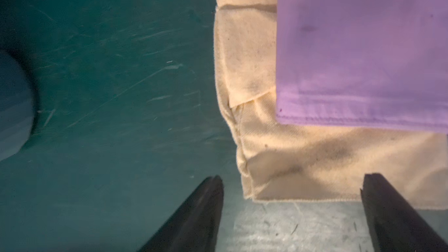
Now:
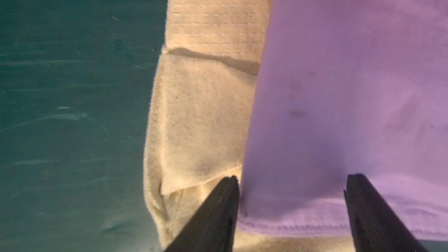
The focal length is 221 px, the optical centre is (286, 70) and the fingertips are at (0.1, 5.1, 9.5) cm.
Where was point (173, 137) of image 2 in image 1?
[230, 66]
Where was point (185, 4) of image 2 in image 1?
out of view
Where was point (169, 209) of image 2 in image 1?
[236, 117]
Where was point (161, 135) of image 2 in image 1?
[223, 67]
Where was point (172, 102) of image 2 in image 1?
[226, 42]
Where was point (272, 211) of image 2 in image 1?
[299, 106]
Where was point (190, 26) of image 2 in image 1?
out of view
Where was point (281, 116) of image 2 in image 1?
[296, 32]
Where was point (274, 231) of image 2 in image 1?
[303, 121]
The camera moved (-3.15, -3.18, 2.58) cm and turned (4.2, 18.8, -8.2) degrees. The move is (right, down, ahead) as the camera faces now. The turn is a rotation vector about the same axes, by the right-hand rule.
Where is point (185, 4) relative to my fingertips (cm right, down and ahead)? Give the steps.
Match in image 1: out of view, so can't triangulate
Depth ≈ 11.3 cm
Right of the camera ≈ -5.2 cm
Down from the camera ≈ -3.1 cm
Offset = (right, down, depth) - fingertips = (-5.2, -3.1, 11.3) - (0.1, 5.1, 9.5) = (-5.3, -8.2, 1.8) cm
Would the fingertips close on that exact spot? no
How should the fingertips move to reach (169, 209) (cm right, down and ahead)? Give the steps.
Match in image 1: (236, 117)
Lens distortion: small
Without the rotation = (236, 117) rotated by (-4.2, -18.8, 8.2) degrees = (139, 128)
Parallax in y = 128 - 209 = -81 px
Pixels from centre = 128 - 70 = 58 px
Depth = (focal length · move down - pixels from centre · move ahead) / parallax = (221 · (-3.18) - 58 · 2.58) / (-81) = (-702.78 - 149.64) / (-81) = -852.42 / (-81) = 10.5 cm
Right of the camera ≈ -5.6 cm
Down from the camera ≈ 6.2 cm
Offset = (right, down, depth) - fingertips = (-5.6, 6.2, 10.5) - (0.1, 5.1, 9.5) = (-5.7, 1.1, 1.0) cm
Would the fingertips close on that exact spot? no
